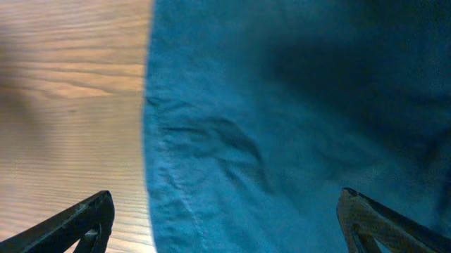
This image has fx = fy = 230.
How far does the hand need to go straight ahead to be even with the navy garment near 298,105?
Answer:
13.1 centimetres
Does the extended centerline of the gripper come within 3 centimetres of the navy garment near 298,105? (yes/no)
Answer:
No
